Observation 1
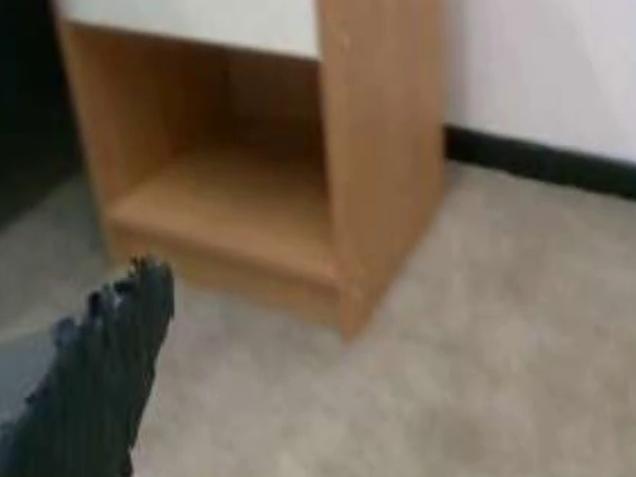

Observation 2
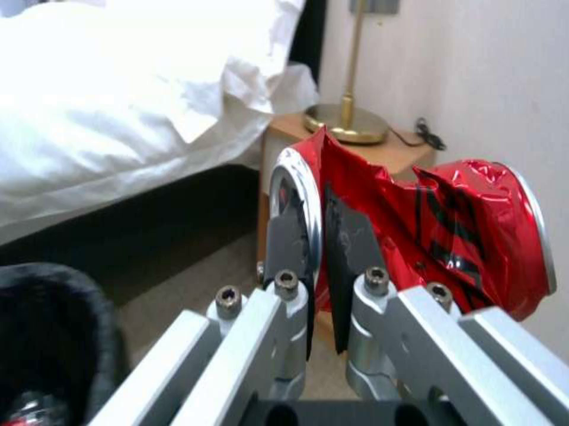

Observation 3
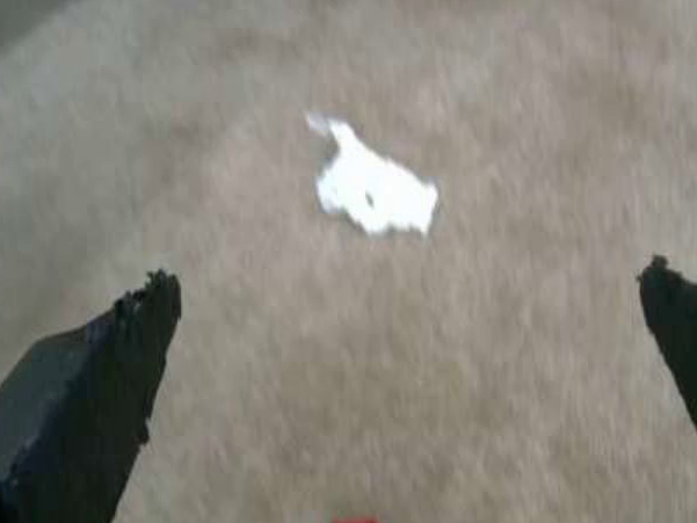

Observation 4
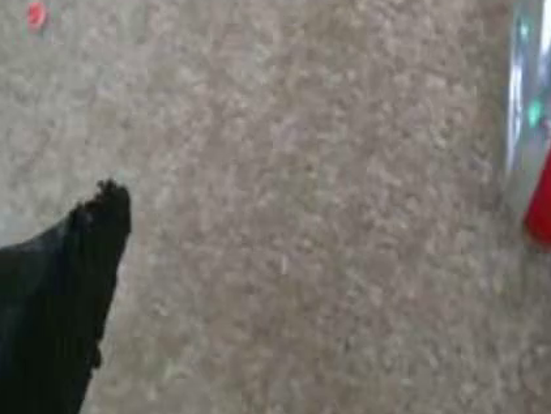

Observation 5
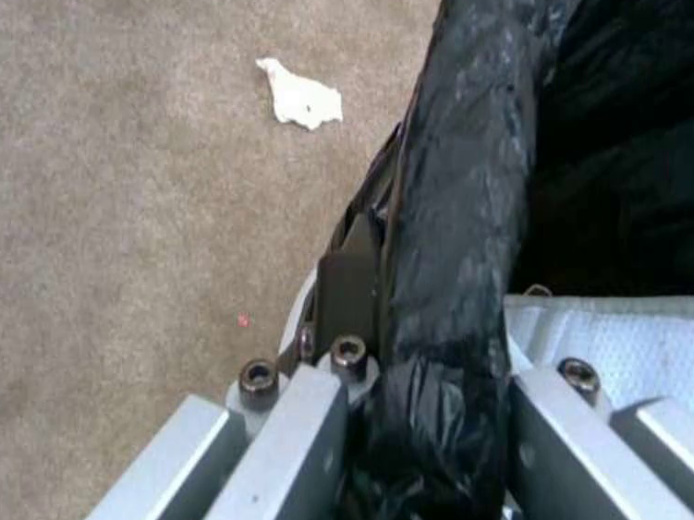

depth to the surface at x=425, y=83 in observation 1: 1028 mm
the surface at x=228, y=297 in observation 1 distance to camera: 1028 mm
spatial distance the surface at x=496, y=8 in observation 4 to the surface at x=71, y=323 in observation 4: 130 mm
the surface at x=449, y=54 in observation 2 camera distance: 788 mm
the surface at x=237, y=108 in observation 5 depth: 591 mm
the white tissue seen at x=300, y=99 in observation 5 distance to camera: 615 mm
